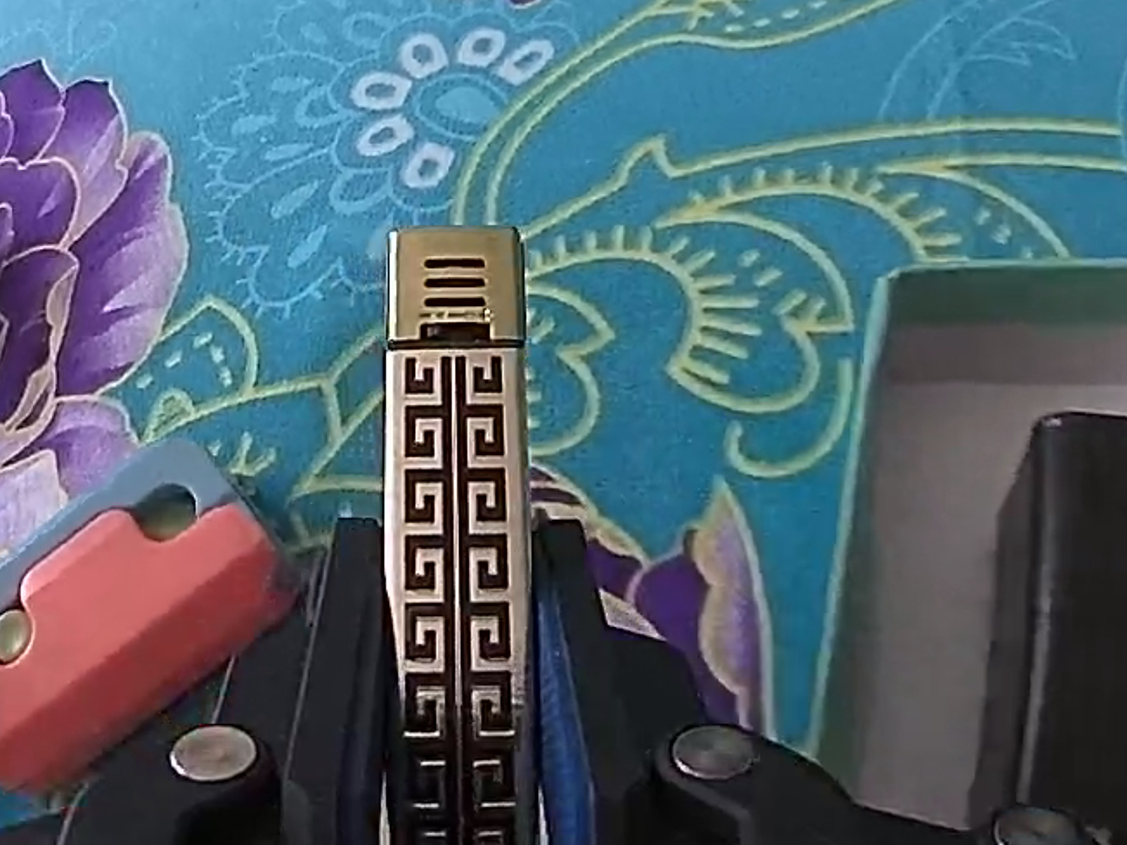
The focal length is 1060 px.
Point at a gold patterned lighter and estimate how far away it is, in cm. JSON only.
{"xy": [452, 367], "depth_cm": 11.3}
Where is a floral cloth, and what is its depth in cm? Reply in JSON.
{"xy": [771, 38], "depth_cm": 21.3}
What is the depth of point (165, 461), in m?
0.183
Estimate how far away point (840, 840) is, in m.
0.064
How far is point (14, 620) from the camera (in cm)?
17.1
